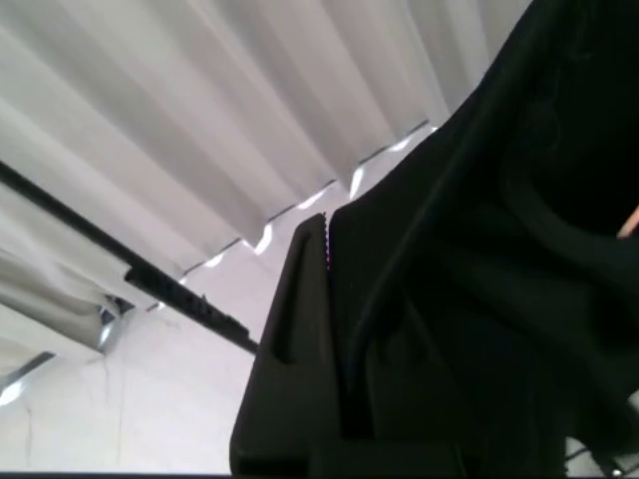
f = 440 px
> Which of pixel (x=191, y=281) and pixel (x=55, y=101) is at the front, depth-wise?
pixel (x=55, y=101)
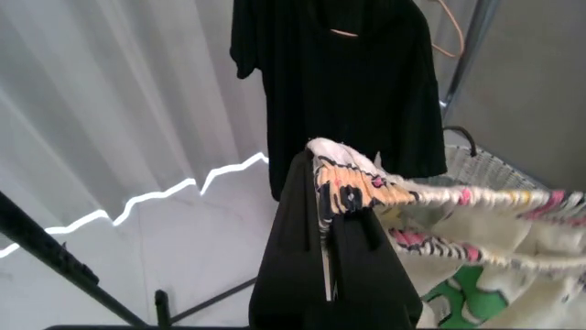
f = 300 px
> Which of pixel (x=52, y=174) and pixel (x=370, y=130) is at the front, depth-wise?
pixel (x=370, y=130)
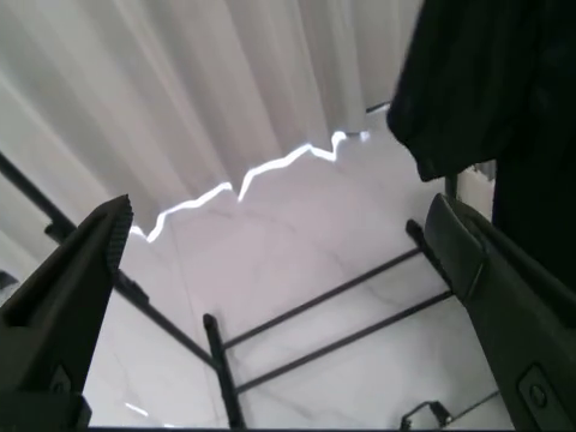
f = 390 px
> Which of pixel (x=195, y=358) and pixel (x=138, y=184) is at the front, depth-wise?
pixel (x=195, y=358)
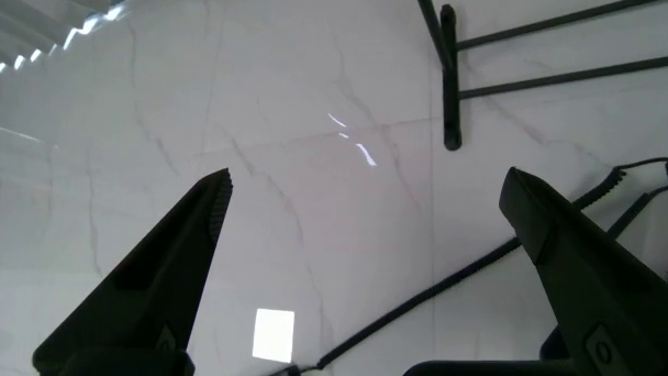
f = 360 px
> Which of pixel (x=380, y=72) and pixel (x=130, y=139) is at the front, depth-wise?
pixel (x=380, y=72)
